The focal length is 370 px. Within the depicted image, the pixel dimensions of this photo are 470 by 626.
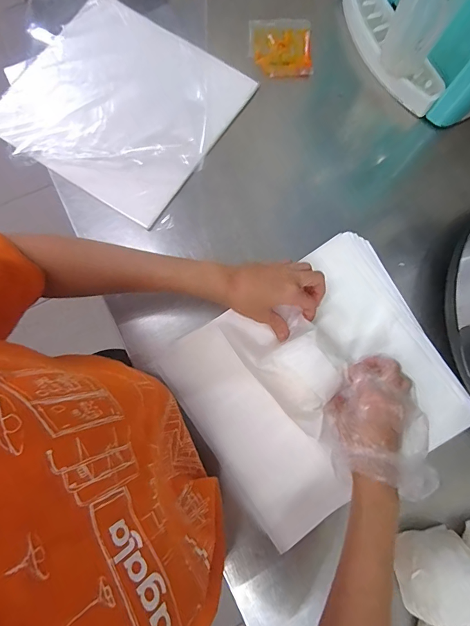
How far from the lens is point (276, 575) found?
420mm

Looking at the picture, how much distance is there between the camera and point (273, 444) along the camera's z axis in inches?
17.23

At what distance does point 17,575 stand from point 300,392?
0.924 ft

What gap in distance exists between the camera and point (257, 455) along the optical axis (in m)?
0.438

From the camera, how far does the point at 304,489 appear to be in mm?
424

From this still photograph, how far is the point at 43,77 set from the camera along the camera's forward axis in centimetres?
49.3

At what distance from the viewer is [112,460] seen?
0.792 feet

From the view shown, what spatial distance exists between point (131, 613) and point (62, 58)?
1.999 feet

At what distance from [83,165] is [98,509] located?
41.1 cm

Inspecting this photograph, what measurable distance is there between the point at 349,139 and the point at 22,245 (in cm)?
54.8

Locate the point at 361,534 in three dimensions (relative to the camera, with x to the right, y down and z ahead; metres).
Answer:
(0.106, 0.185, 0.321)

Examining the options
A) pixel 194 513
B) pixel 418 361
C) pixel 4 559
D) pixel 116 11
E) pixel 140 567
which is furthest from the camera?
pixel 116 11

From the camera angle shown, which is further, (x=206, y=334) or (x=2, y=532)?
(x=206, y=334)

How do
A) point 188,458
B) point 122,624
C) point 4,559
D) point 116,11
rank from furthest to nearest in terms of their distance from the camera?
1. point 116,11
2. point 188,458
3. point 122,624
4. point 4,559

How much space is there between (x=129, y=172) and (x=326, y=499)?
451 mm

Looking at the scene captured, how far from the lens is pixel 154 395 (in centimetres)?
32.3

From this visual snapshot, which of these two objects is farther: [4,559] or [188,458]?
[188,458]

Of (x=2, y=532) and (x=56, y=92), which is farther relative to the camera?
(x=56, y=92)

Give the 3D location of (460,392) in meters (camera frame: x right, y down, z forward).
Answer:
(0.267, 0.093, 0.443)

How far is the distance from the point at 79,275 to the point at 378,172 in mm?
528

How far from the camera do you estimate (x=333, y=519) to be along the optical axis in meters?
0.420

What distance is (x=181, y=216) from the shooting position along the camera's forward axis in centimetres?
47.0

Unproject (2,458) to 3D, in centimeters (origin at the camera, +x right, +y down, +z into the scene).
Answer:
(-11.4, 7.1, 19.0)
